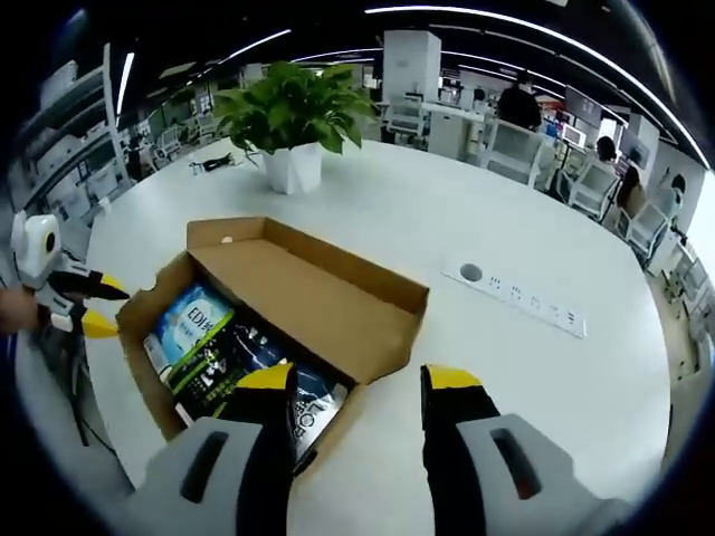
1. How far back is pixel (x=372, y=260) relative to pixel (x=291, y=389), as seen by the camera?
(A) 29.5 centimetres
(B) 61.6 centimetres
(A) 29.5 centimetres
2. How far back is pixel (x=501, y=211) relative to pixel (x=337, y=233), as seen by the camera?
(A) 23.1 centimetres
(B) 7.7 centimetres
(C) 11.2 centimetres
(D) 16.1 centimetres
(B) 7.7 centimetres
3. How far back is pixel (x=301, y=220) relative to pixel (x=364, y=329), as seen by the camera?
(A) 23.5 centimetres
(B) 40.5 centimetres
(A) 23.5 centimetres
4. How far off is pixel (x=303, y=128) from whoever took this picture?
(A) 9.8 centimetres
(B) 4.7 centimetres
(C) 20.5 centimetres
(D) 43.0 centimetres
(D) 43.0 centimetres
5. Work out how far pixel (x=364, y=329) is from pixel (x=303, y=128).
(A) 42.3 centimetres
(B) 20.9 centimetres
(C) 10.3 centimetres
(A) 42.3 centimetres
6. Not the pixel distance, the real one: how far is pixel (x=301, y=220) from pixel (x=501, y=211)?
(A) 103.6 centimetres
(B) 48.6 centimetres
(B) 48.6 centimetres
